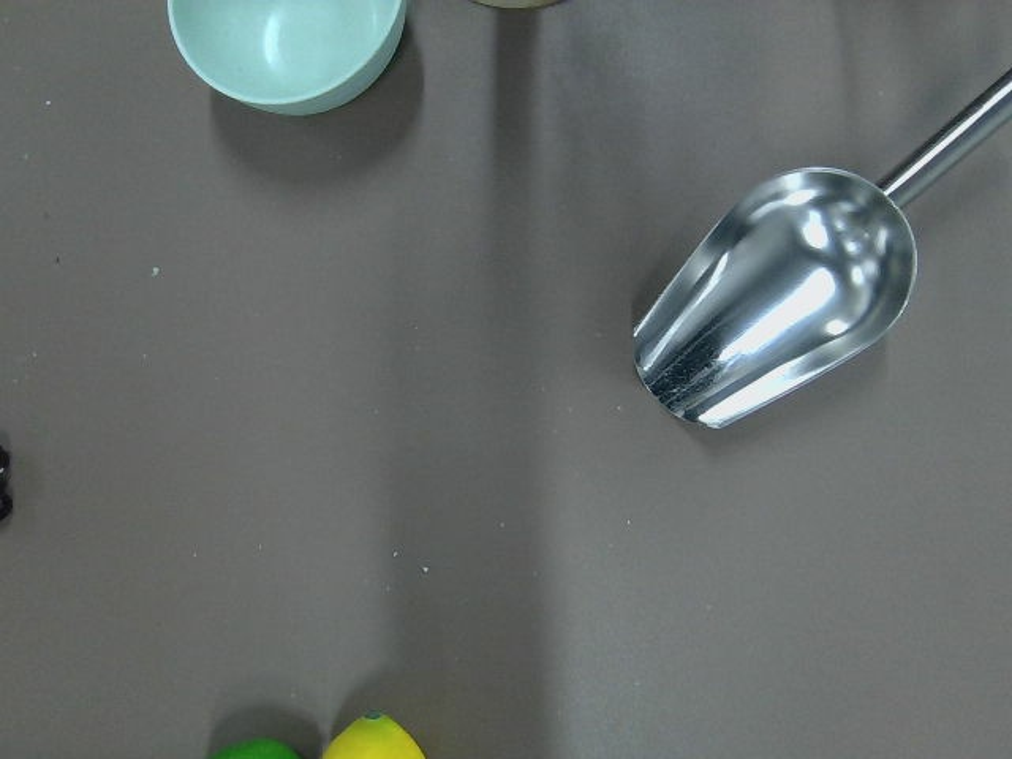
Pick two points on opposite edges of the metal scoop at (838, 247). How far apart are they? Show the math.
True size ≈ 9.0 cm
Edge pixels: (796, 171), (884, 330)
Apparent size = √((884 − 796)² + (330 − 171)²) = 182 px
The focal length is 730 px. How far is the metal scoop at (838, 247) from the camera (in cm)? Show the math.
Distance from the camera = focal length × true size ÷ apparent size = 730 × 9.0 ÷ 182 = 36.1 cm
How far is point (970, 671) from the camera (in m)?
0.379
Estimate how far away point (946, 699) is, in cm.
37.9
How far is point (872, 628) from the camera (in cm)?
38.6
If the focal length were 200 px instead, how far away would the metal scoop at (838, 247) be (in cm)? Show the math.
Distance from the camera = focal length × true size ÷ apparent size = 200 × 9.0 ÷ 182 = 9.9 cm
